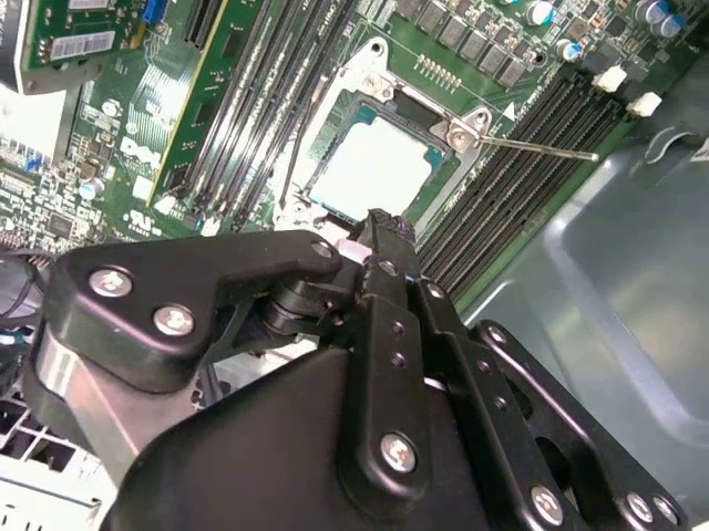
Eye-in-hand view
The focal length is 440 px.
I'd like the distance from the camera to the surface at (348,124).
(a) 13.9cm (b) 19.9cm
(b) 19.9cm
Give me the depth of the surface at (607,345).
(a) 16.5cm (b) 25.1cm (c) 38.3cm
(a) 16.5cm
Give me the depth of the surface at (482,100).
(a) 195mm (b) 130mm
(a) 195mm
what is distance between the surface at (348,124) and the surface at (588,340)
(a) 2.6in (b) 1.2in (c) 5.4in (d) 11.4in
(c) 5.4in
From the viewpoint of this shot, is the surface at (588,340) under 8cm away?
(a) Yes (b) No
(b) No
